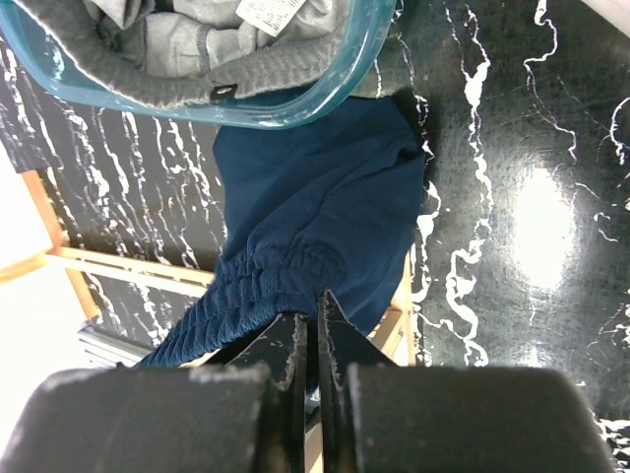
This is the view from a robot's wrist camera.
Question: Please give distance of the spot at (232,32) from the spot at (254,348). (Unit: metres)
Answer: 0.265

Question: Which is the far one, the spot at (126,252) or the spot at (232,32)?
Answer: spot at (126,252)

Question: the depth at the spot at (108,44), in metres?
Answer: 0.285

Question: How far back from the lens is the spot at (179,295), in metres?
Answer: 0.545

Question: How far is the spot at (438,88) from where the picture was taken, in metres?
Answer: 0.268

Question: Give me the depth of the spot at (522,101). (Unit: metres)
Answer: 0.247

Question: Now find how far the spot at (522,101) is from the spot at (438,88). (Unit: metres)
Answer: 0.055

